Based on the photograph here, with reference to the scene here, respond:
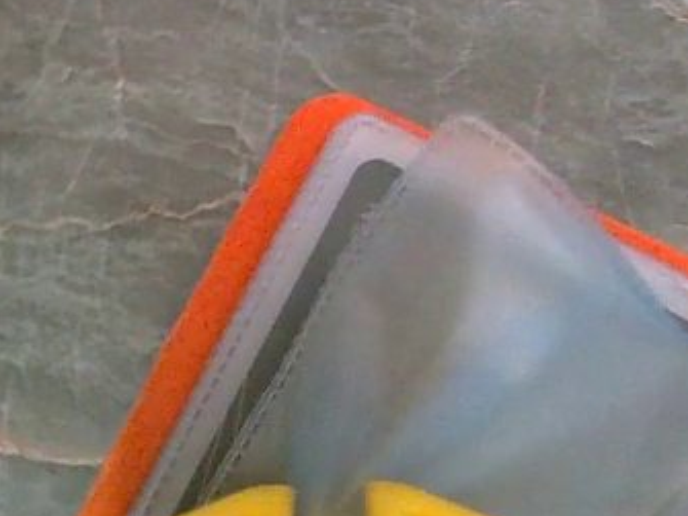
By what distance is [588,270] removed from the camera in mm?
103

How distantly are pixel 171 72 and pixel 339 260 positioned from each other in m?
0.035

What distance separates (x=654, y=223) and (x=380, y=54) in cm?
4.5

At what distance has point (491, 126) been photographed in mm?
112

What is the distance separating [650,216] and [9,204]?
0.087 meters

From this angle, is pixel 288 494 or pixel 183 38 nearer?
pixel 288 494

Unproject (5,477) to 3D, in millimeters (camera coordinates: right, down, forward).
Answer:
(-43, 28, 102)

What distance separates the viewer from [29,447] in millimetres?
103

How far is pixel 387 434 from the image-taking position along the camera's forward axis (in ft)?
0.322

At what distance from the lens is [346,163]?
0.105 meters

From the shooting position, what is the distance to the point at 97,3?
111mm

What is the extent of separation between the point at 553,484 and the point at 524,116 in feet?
0.161

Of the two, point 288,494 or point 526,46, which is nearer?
point 288,494

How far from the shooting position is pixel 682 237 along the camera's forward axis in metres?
0.111

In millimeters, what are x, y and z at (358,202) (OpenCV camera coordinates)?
(2, -7, 104)

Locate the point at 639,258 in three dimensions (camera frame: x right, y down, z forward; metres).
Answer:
(0.040, 0.000, 0.109)

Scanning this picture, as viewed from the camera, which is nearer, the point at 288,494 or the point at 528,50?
the point at 288,494

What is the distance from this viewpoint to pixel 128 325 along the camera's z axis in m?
0.105

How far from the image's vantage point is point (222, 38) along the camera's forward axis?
0.111 m

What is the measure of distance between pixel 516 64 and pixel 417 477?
0.058 meters

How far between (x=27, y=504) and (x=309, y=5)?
76mm
